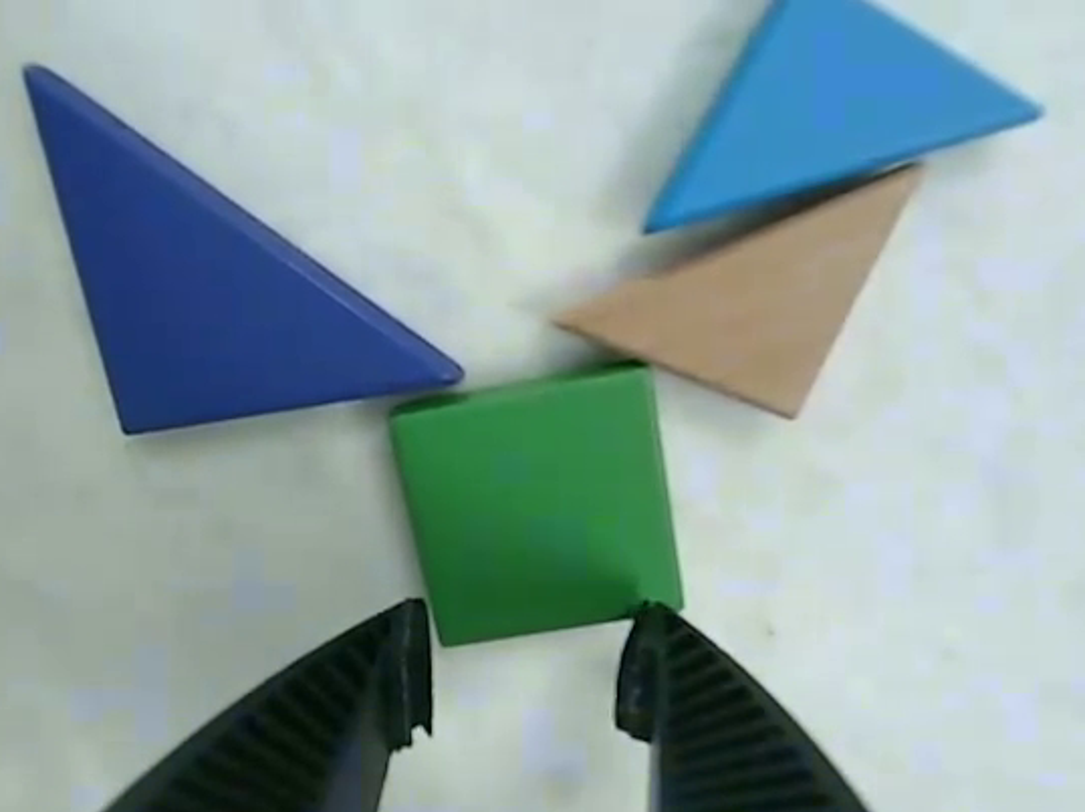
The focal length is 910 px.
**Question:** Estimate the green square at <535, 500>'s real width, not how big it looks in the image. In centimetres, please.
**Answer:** Somewhere near 3.5cm.

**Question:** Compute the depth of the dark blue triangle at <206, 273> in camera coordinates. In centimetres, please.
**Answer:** Maybe 11.6cm.

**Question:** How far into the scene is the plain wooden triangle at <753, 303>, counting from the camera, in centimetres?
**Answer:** 11.3cm or so.

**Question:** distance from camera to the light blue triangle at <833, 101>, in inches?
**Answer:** 4.1in.

